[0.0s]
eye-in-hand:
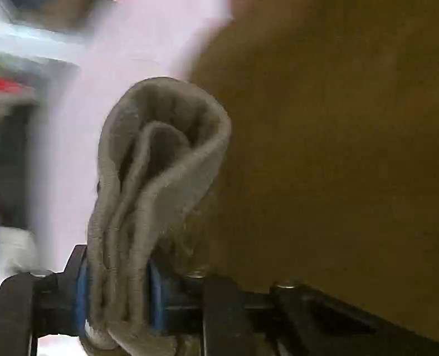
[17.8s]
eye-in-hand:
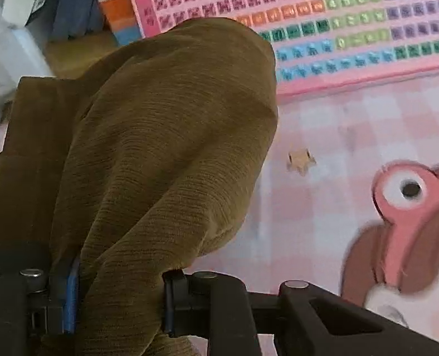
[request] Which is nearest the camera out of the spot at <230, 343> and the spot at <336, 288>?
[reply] The spot at <230, 343>
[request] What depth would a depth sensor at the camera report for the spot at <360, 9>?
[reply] 29.7 centimeters
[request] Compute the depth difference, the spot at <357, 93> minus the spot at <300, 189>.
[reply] 4.7 centimeters
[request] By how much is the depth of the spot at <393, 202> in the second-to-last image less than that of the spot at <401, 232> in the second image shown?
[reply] 7.1 centimeters
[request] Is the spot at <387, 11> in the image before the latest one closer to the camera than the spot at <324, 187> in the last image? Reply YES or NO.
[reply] YES
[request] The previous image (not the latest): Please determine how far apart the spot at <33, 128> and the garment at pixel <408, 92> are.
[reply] 66.6 centimeters
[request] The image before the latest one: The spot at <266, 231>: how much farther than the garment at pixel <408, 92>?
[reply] 5.1 centimeters
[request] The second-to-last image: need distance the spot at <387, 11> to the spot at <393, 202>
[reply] 8.0 centimeters
